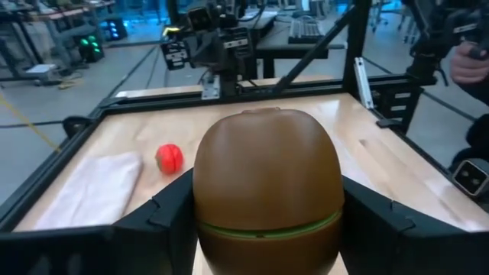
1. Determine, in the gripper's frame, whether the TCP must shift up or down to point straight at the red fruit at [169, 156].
Move down.
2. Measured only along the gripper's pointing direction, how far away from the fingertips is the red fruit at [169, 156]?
It's 31.6 centimeters.
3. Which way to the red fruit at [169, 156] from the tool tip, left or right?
That's left.
